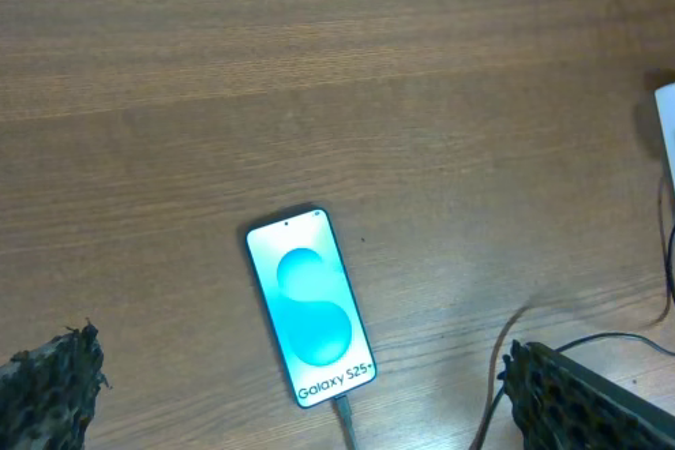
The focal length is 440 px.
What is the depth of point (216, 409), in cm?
35.9
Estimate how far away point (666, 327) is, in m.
0.481
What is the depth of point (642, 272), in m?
0.480
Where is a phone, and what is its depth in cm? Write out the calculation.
Position in the image: (293, 251)
Edges: (283, 217), (339, 393)
Size in pixels = sqrt((339 - 283)**2 + (393 - 217)**2) = 185 px
Real size ~ 15.7 cm
Distance from the camera = focal length * real size / size in pixels = 440 * 15.7 / 185 = 37.3 cm
